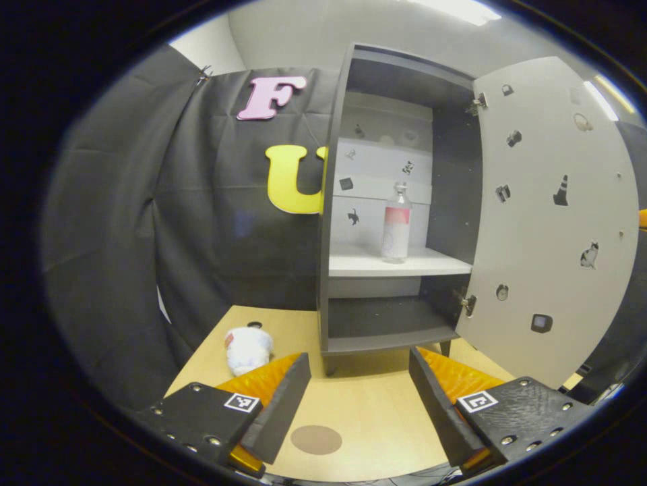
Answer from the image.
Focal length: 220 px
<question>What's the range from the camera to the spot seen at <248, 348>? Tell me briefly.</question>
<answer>45.3 cm, roughly.</answer>
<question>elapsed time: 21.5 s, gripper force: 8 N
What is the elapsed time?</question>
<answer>21.5 s</answer>
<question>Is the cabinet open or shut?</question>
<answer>Open</answer>
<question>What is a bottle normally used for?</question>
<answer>A bottle is normally used for holding liquids.</answer>
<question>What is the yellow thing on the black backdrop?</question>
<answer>It is a large letter U.</answer>
